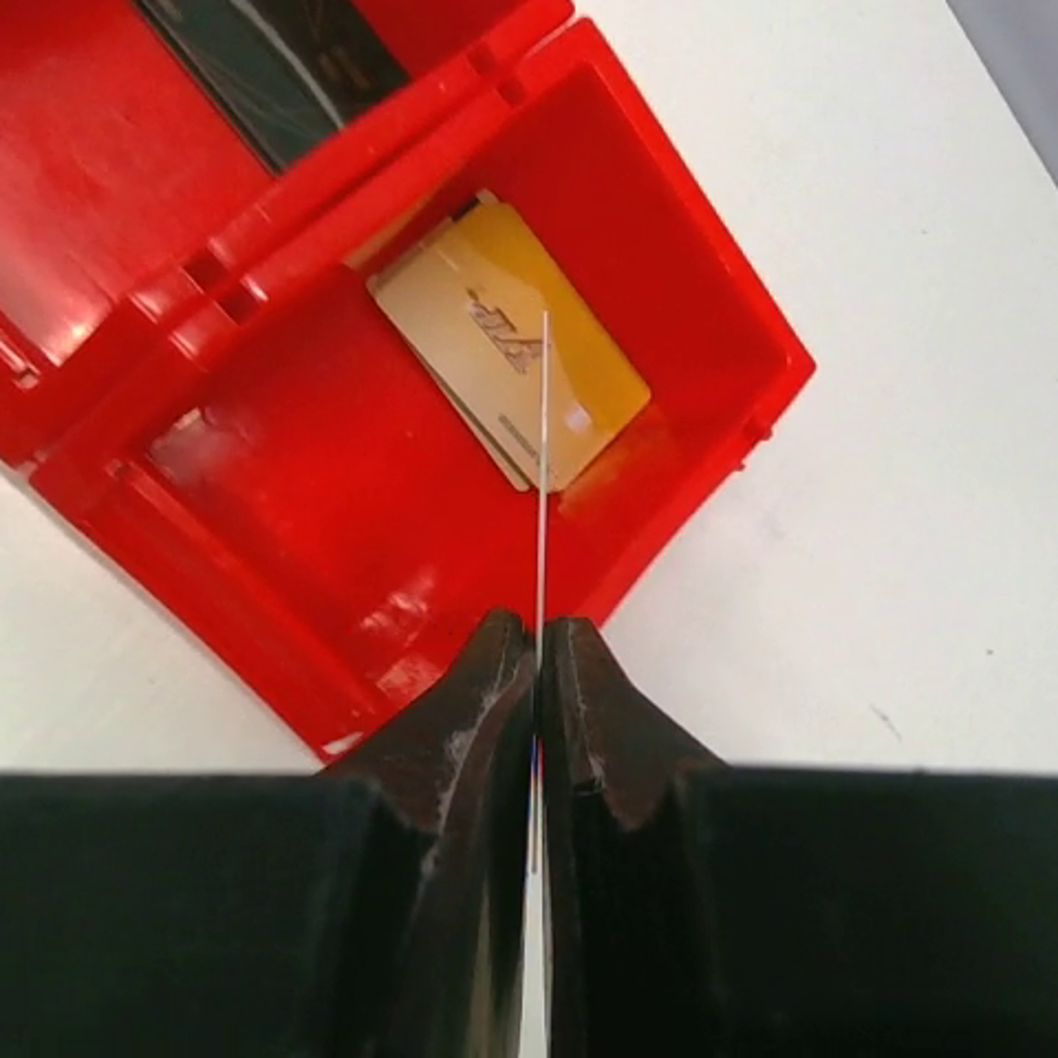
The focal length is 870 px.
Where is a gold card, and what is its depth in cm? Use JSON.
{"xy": [466, 296], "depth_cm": 28.0}
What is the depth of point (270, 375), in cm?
25.7
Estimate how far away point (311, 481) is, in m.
0.263
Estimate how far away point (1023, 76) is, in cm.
43.6
